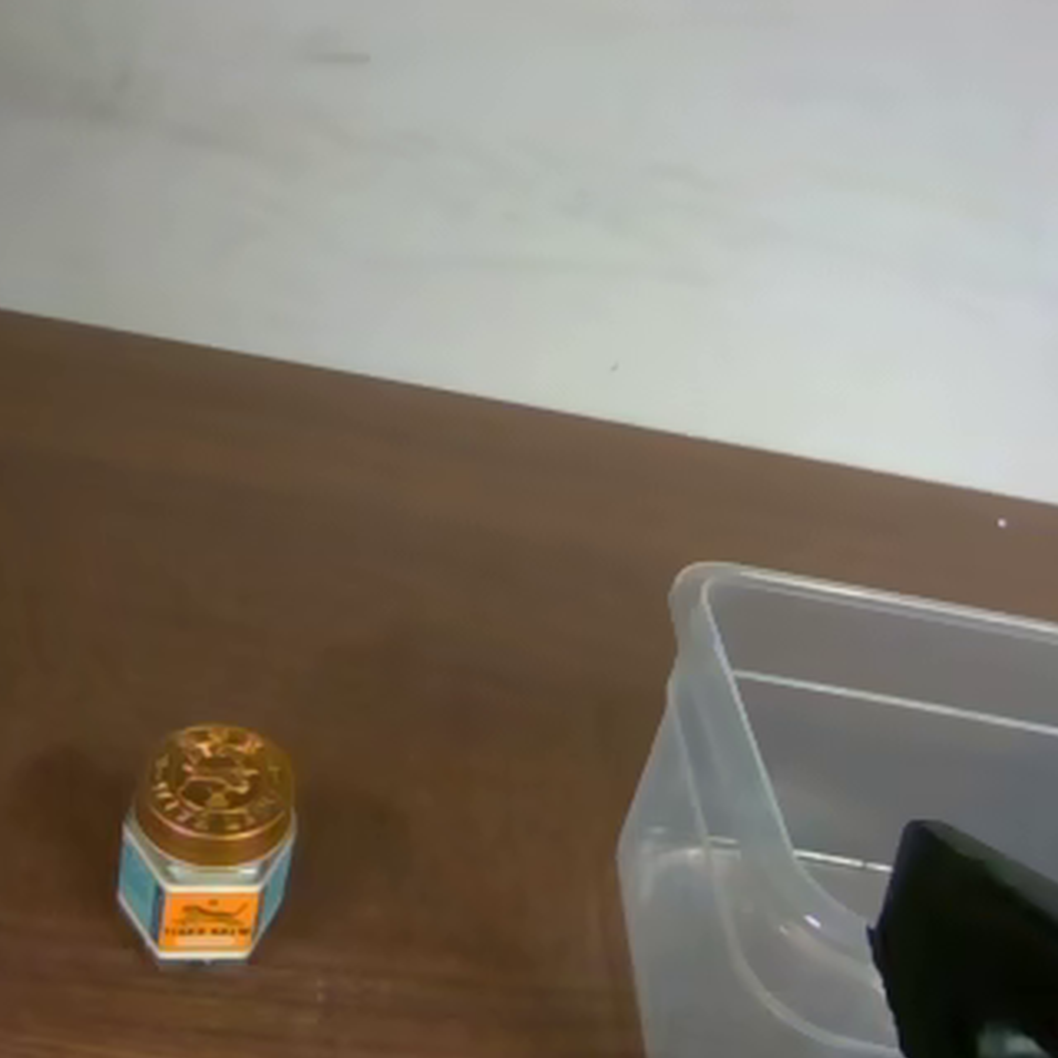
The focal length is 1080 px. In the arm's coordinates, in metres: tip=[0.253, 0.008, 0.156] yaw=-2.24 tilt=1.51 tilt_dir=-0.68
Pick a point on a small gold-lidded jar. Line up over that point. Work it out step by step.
Small gold-lidded jar: at (213, 814)
Where the gripper would land: below the picture
Gap right in the picture ≈ -0.017 m
Gap up in the picture ≈ 0.119 m
Picture right, in the arm's axes = (cos(yaw), sin(yaw)) = (cos(-2.24), sin(-2.24)) = (-0.620, -0.784)
Picture up, in the arm's axes = (-sin(yaw), cos(yaw)) = (0.784, -0.620)
Move = gap right × picture right + gap up × picture up = -0.017 × (-0.620, -0.784) + 0.119 × (0.784, -0.620) = (0.104, -0.060) m
New position = tip + move = (0.253, 0.008) + (0.104, -0.060) = (0.357, -0.052) m
Length of the move = √(0.104² + (-0.060)²) = 0.120 m
Lined up already (within 0.02 m)? 0.120 ≥ 0.02, so no
